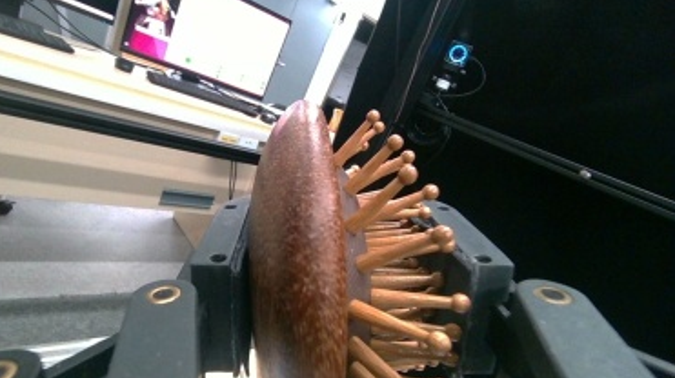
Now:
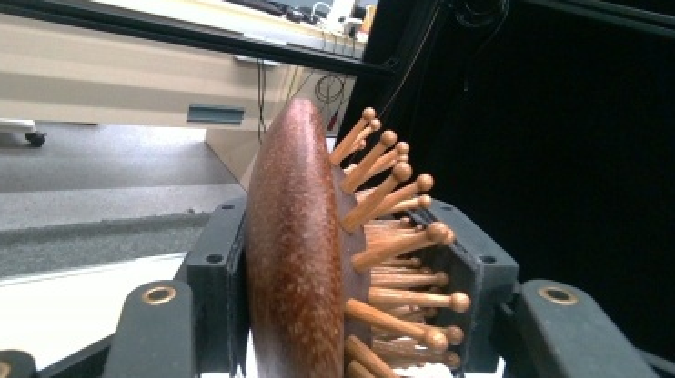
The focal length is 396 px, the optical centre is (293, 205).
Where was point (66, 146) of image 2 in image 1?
[33, 215]
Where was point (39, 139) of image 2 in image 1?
[6, 206]
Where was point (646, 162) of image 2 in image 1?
[562, 276]
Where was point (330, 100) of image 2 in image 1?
hidden
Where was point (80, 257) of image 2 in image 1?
[32, 334]
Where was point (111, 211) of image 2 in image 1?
[71, 286]
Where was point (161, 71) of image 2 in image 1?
[140, 159]
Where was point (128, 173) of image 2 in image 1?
[93, 247]
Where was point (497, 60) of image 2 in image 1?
[441, 174]
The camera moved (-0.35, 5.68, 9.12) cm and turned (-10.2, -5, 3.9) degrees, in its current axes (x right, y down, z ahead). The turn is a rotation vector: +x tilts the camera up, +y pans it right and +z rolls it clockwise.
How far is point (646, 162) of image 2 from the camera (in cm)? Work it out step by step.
In image 1: (562, 276)
Lens distortion: small
Without the rotation = (562, 276) rotated by (10.2, 5, -3.9) degrees = (614, 187)
Shift in x = 614 - 646 = -32 px
Pixels from centre = 614 - 293 = 321 px
Depth = (focal length * move right - pixels from centre * move ahead) / shift = (396 * (-0.35) - 321 * 9.12) / (-32) = (-138.6 - 2927.52) / (-32) = -3066.12 / (-32) = 95.8 cm
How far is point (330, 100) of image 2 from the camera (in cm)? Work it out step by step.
In image 1: hidden, so can't triangulate
Depth ≈ 163.6 cm
